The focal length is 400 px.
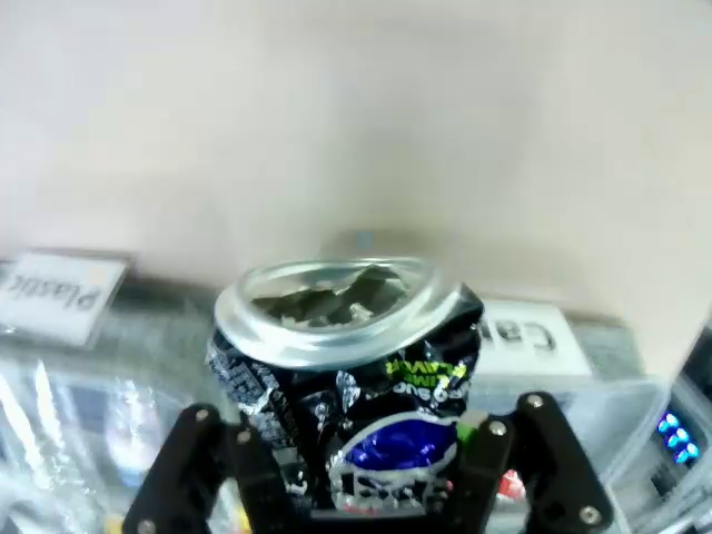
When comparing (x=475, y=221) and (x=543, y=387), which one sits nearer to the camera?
(x=543, y=387)

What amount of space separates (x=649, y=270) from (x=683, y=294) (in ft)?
0.218

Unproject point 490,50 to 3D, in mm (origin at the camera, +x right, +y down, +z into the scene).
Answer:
(79, -134, 205)

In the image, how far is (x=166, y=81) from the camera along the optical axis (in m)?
0.209

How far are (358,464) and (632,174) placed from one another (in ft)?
0.904

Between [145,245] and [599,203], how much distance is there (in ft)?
1.080

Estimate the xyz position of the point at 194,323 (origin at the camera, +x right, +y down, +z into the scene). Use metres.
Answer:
(-0.106, 0.031, 0.245)

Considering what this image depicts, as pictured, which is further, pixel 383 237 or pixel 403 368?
pixel 383 237

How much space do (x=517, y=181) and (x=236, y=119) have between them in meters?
0.183

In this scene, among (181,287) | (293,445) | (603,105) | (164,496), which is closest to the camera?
(164,496)

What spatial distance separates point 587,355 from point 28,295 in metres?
0.411

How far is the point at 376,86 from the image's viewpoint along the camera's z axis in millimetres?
216

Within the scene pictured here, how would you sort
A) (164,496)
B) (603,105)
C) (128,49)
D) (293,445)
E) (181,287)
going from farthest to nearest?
(181,287) → (603,105) → (128,49) → (293,445) → (164,496)

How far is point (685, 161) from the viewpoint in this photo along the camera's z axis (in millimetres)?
232

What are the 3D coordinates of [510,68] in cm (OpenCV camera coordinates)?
(9.3, -12.6, 20.9)

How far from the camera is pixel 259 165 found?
0.237m

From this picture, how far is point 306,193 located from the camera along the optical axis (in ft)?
0.809

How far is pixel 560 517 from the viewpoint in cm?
7.0

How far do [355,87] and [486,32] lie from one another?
0.285ft

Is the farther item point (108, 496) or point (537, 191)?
point (108, 496)

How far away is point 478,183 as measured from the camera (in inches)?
9.65

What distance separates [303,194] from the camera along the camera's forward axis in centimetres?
24.7

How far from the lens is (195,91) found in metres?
0.213
